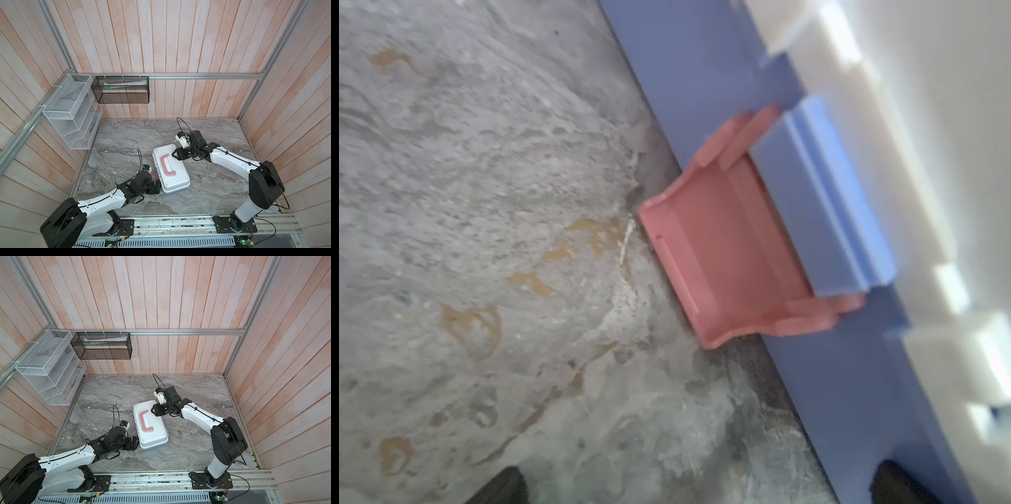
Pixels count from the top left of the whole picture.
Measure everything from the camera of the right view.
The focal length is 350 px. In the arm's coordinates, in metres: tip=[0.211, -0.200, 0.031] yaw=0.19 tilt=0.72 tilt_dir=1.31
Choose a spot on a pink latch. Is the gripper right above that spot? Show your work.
Pink latch: at (728, 251)
Spot straight below the gripper: (669, 460)
Offset right in the image ≈ 0.006 m
Offset up in the image ≈ 0.058 m
Image right, in the arm's axes = (cos(yaw), sin(yaw)) = (cos(0.19), sin(0.19)) = (0.982, 0.189)
Image up, in the arm's axes = (-sin(yaw), cos(yaw)) = (-0.189, 0.982)
Move = offset right × image right + offset up × image up = 0.006 × (0.982, 0.189) + 0.058 × (-0.189, 0.982) = (-0.005, 0.058) m
New position = tip + move = (0.211, -0.200) + (-0.005, 0.058) = (0.206, -0.142) m
Distance to move = √((-0.005)² + 0.058²) = 0.058 m
Lined up (within 0.02 m)? 0.058 ≥ 0.02, so no
